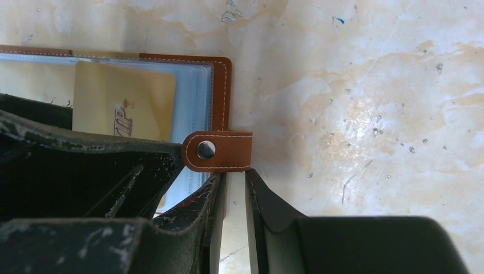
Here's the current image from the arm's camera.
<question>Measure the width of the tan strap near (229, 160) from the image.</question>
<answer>Just about 0.8 in.</answer>
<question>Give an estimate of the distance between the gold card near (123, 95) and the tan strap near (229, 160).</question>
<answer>It's about 2.8 in.</answer>
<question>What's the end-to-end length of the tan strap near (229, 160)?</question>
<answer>1.4 in end to end.</answer>
